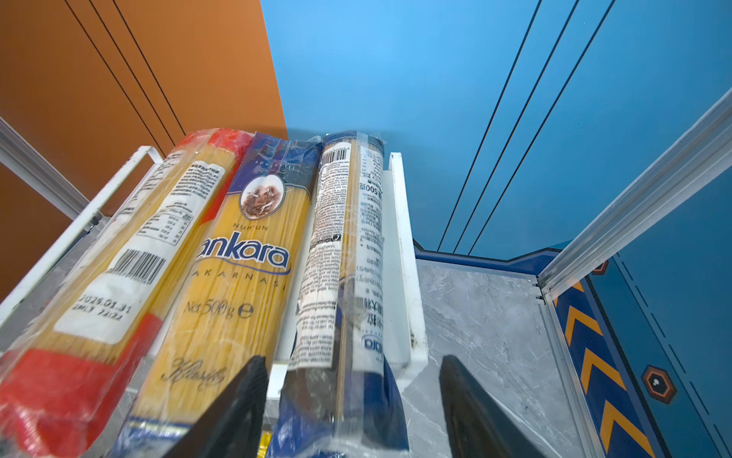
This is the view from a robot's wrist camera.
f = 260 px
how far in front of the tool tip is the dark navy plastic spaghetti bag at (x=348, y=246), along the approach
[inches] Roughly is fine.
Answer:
Still 4 inches.
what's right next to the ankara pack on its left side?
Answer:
a pasta pack with red ends and a white label is just left of it.
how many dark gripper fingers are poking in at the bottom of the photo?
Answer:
there are two dark gripper fingers.
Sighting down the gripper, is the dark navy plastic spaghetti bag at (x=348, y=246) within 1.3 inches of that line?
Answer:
yes
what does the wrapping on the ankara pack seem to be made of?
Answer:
thin, shiny plastic film
